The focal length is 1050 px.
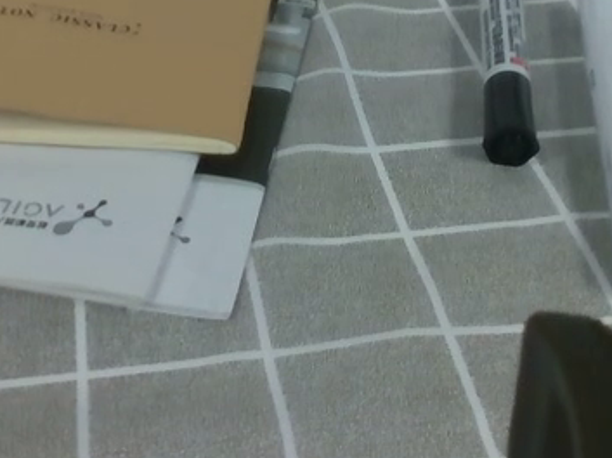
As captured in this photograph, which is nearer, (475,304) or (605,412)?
(605,412)

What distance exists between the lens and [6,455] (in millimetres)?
254

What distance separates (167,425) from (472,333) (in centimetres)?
8.6

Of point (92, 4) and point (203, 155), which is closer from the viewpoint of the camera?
point (203, 155)

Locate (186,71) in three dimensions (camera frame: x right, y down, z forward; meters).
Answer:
(-0.040, -0.053, 0.348)

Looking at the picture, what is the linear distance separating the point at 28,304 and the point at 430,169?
133 mm

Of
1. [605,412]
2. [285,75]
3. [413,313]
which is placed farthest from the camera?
[285,75]

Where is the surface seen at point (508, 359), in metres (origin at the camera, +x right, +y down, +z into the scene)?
(0.052, 0.034, 0.284)

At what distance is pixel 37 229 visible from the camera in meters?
0.30

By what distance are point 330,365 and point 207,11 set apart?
15.6cm

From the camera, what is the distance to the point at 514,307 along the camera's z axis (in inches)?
11.70

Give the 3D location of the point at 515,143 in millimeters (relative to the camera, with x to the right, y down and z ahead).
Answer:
(65, -27, 335)

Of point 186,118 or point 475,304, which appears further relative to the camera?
point 186,118

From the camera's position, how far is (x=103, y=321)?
285mm

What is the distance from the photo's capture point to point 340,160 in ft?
1.11

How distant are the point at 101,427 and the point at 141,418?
1.0 cm

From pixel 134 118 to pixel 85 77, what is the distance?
27 millimetres

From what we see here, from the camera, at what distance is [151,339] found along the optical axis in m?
0.28

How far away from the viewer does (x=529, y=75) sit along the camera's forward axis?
0.36 meters

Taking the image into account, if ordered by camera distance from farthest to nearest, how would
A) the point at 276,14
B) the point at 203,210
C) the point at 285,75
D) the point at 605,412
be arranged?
the point at 276,14 > the point at 285,75 > the point at 203,210 > the point at 605,412

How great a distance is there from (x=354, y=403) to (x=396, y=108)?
0.409 ft

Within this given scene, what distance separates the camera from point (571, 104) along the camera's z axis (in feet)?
1.20

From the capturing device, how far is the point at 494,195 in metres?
0.33
